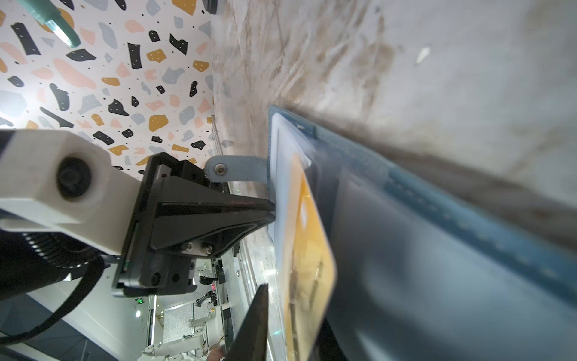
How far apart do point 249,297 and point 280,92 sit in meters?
0.298

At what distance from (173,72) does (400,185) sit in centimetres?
62.7

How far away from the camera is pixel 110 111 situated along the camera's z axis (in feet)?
1.752

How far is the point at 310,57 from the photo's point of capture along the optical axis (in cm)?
9.8

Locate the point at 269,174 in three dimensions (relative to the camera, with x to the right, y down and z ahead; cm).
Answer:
(-1.1, -0.2, 15.2)

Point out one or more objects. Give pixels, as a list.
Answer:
- golden-yellow credit card (308, 250)

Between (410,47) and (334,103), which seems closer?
(410,47)

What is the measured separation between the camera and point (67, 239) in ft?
0.502

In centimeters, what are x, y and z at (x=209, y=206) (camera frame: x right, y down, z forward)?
(-5.2, 1.9, 14.1)

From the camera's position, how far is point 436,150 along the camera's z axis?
0.050 meters

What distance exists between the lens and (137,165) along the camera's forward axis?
2.115ft

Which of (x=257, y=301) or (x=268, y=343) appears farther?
(x=268, y=343)

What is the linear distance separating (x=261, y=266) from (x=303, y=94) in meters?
0.187

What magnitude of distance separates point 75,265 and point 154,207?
0.086m

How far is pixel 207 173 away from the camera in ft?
0.510

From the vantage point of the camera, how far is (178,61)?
51.8 centimetres

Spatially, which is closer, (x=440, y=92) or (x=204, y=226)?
(x=440, y=92)

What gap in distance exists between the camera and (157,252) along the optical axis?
13.5 cm
